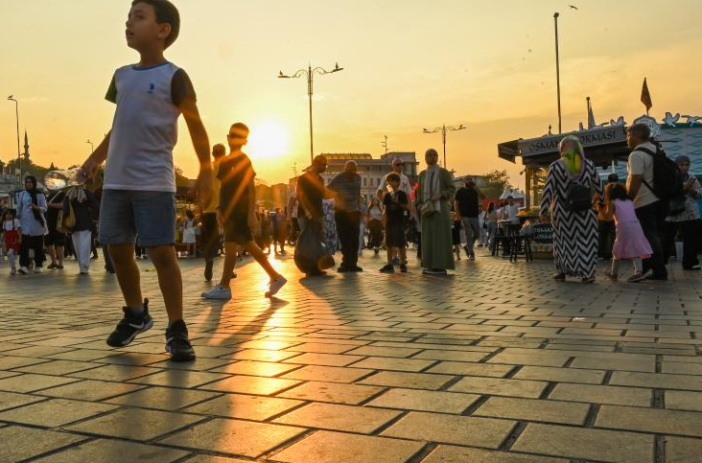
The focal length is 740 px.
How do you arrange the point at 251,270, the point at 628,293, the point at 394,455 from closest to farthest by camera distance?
the point at 394,455 → the point at 628,293 → the point at 251,270

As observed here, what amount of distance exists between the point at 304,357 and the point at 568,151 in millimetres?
6519

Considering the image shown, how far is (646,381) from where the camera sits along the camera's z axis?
10.5 feet

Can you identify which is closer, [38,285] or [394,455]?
[394,455]

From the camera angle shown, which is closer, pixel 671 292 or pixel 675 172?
pixel 671 292

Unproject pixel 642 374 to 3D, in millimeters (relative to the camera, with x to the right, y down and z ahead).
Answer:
(1275, 627, 3335)

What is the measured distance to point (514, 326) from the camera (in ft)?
16.7

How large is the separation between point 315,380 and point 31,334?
2588mm

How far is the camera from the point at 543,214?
380 inches

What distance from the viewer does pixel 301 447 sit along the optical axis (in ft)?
7.39

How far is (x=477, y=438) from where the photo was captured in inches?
91.8

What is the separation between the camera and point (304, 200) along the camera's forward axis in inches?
428

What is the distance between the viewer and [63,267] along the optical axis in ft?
50.5

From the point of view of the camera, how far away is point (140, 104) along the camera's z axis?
390cm

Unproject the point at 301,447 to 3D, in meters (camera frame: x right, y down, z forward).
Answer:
(-0.15, 0.66, 2.25)

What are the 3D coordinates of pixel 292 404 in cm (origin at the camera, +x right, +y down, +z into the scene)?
(-23, 66, 281)

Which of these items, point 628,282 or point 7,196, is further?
point 7,196

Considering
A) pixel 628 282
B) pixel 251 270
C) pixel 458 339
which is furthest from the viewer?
pixel 251 270

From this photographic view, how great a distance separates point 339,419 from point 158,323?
3.20 m

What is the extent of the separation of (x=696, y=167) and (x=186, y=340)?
28476mm

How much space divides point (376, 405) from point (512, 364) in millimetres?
1067

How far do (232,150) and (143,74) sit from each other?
4.39 m

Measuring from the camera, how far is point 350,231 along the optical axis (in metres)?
12.0
